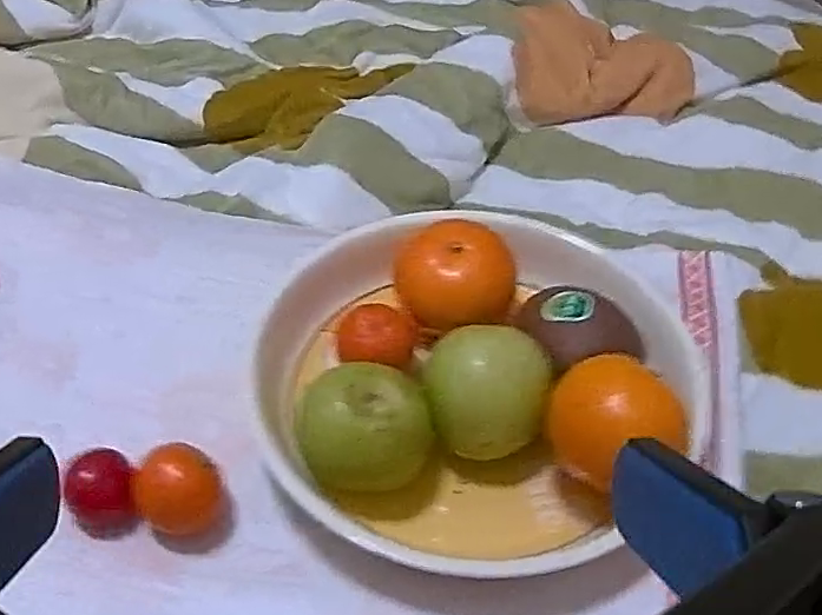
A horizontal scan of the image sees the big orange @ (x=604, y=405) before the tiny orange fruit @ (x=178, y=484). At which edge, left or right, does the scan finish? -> left
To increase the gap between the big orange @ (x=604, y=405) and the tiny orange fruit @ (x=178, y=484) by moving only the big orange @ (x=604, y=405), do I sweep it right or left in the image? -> right
